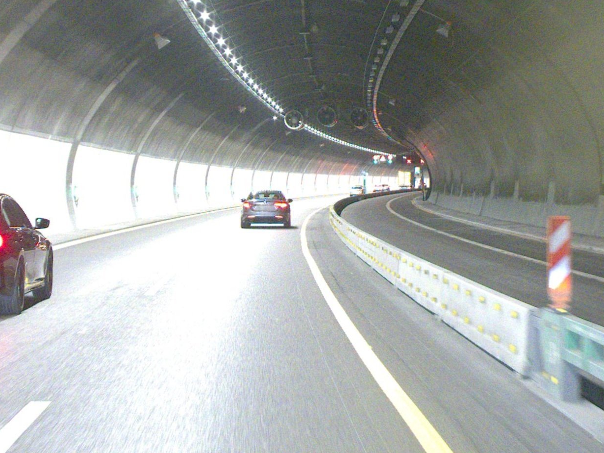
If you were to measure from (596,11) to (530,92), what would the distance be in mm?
19195

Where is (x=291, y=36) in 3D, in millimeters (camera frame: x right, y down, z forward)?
(-448, -8300, 73717)

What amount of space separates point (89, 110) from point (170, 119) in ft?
78.0

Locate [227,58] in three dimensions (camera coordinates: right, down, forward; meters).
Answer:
(-3.27, -7.38, 74.07)

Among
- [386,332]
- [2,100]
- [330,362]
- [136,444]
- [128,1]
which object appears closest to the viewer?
[136,444]

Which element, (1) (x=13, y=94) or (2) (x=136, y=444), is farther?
(1) (x=13, y=94)

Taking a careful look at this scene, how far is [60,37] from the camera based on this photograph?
4151 cm

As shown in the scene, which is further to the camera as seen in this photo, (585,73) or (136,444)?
(585,73)

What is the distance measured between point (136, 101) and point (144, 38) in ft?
36.7

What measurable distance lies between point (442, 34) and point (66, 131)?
54.5 ft

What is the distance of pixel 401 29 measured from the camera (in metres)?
64.1

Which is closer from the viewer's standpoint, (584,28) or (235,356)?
(235,356)

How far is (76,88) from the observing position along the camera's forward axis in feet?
164

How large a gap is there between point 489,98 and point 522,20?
2139cm

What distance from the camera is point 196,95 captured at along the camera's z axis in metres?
79.6

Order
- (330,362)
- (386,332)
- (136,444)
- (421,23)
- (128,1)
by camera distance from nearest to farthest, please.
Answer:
(136,444) < (330,362) < (386,332) < (128,1) < (421,23)

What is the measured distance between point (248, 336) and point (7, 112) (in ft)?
83.9

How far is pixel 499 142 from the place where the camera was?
78221 mm

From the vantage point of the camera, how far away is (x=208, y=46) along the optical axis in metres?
65.4

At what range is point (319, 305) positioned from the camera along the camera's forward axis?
71.2 ft

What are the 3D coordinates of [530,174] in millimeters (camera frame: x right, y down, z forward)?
(9349, -2133, 69092)

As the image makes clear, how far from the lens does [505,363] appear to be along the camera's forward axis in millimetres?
14822

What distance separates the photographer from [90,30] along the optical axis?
44.6 metres
